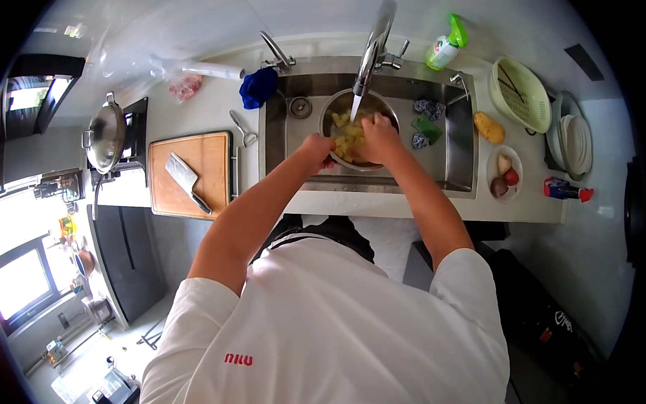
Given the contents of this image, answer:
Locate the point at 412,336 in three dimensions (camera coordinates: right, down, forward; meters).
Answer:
(0.100, 0.144, 0.187)

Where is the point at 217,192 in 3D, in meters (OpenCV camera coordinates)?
(-0.360, -0.035, 0.674)

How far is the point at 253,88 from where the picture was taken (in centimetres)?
57.6

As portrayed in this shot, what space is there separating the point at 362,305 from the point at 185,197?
28.75 inches

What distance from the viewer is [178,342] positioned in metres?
0.16

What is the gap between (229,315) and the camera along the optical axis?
8.16 inches

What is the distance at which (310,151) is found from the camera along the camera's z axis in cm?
43.6

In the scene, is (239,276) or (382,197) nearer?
(239,276)

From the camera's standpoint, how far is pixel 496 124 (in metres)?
0.50

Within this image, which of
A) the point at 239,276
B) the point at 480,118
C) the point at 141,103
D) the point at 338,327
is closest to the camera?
the point at 338,327

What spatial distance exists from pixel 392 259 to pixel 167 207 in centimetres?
137.0

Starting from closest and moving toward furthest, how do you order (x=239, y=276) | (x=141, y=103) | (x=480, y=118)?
(x=239, y=276)
(x=480, y=118)
(x=141, y=103)

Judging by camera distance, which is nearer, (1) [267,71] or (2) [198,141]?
(1) [267,71]

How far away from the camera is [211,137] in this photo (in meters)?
0.64

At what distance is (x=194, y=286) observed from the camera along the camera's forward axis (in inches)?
8.94

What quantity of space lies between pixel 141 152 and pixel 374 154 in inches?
38.18

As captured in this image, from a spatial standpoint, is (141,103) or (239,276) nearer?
(239,276)

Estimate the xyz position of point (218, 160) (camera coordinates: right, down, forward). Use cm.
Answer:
(-35.2, -14.5, 66.0)

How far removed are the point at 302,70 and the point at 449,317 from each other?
2.403 ft

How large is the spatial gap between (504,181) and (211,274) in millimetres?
848

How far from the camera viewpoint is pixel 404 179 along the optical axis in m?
0.42

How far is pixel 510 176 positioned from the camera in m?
0.53

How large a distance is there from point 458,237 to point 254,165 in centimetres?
60.3
